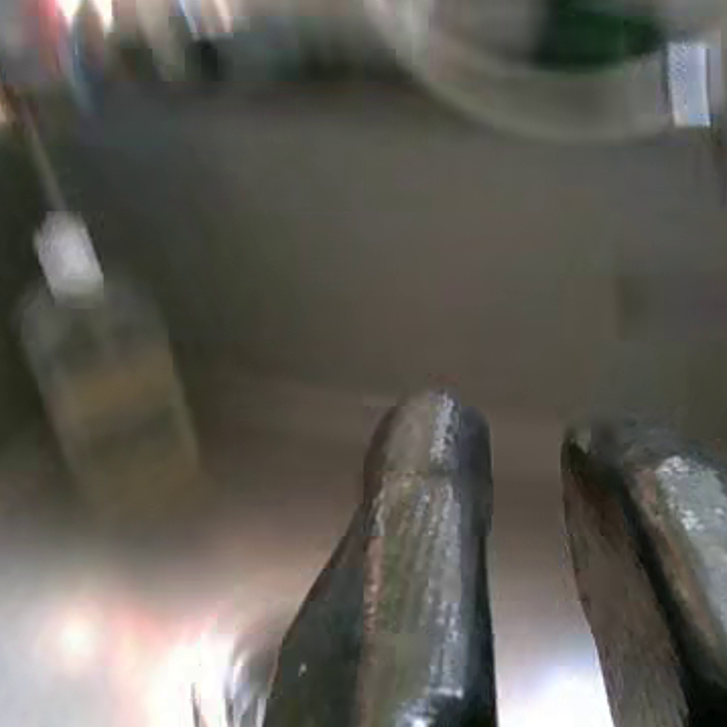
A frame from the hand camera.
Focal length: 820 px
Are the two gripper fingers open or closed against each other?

The gripper fingers are open, with a visible gap between them.

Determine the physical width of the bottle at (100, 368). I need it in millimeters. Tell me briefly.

About 79 mm, judging by the image.

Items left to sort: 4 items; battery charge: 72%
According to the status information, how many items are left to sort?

There are 4 items left to sort.

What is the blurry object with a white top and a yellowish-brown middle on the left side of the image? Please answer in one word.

Bottle

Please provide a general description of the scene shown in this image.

Two dark, worn gripper fingers extend upward from the lower edge of the image over a smooth, greyish-brown surface with bright reflections. A blurry bottle with a white top is visible on the left, and a rounded, pale object with a dark green area appears at the upper right. The background is out of focus, with indistinct colourful shapes at the upper left.

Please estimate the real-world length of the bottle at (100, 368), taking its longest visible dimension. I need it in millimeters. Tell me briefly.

About 195 mm, I think.

